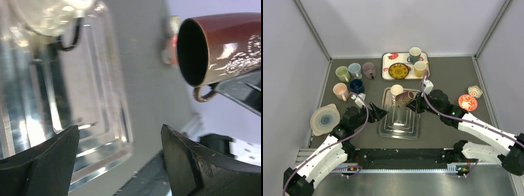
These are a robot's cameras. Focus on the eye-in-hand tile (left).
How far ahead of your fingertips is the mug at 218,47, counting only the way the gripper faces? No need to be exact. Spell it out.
Five centimetres.
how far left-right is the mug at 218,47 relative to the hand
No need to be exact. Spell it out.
Right eight centimetres.
